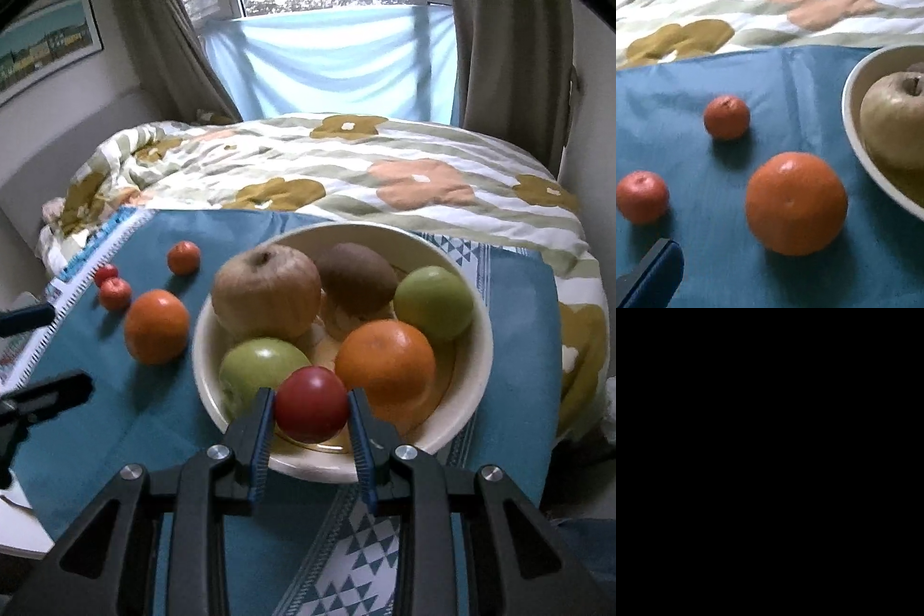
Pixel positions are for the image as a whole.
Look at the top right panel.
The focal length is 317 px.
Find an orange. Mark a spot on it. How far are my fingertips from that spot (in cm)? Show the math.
Where the fingertips would meet: pixel (817, 234), depth ≈ 13.1 cm
Orange: pixel (796, 203), depth ≈ 16.5 cm
Ahead = object depth - fingertip depth = 16.5 - 13.1 = 3.4 cm
Right of the fingertips ≈ -1.1 cm
Down from the fingertips ≈ -0.7 cm
Distance = √(ahead² + right² + down²) = √(3.4² + (-1.1)² + (-0.7)²) = 3.6 cm
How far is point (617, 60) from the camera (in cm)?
59.6
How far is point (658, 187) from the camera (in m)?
0.191
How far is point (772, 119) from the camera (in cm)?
26.1
